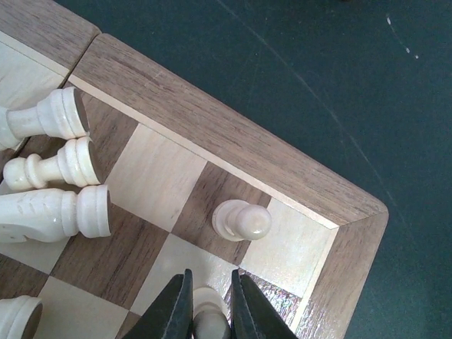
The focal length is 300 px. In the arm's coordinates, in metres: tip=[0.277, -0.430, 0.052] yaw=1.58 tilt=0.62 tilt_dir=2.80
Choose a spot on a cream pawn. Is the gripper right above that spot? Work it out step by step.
Cream pawn: at (211, 332)
Where the gripper would land: (204, 282)
Offset right in the image ≈ -0.002 m
Offset up in the image ≈ -0.009 m
Image right, in the arm's axes = (cos(yaw), sin(yaw)) = (cos(1.58), sin(1.58)) = (-0.009, 1.000)
Image up, in the arm's axes = (-sin(yaw), cos(yaw)) = (-1.000, -0.009)
Move = offset right × image right + offset up × image up = -0.002 × (-0.009, 1.000) + (-0.009) × (-1.000, -0.009) = (0.009, -0.002) m
Target = tip + move = (0.277, -0.430) + (0.009, -0.002) = (0.286, -0.432) m
Distance to move = √(0.009² + (-0.002)²) = 0.009 m
Lined up (within 0.02 m)? 0.009 < 0.02, so yes
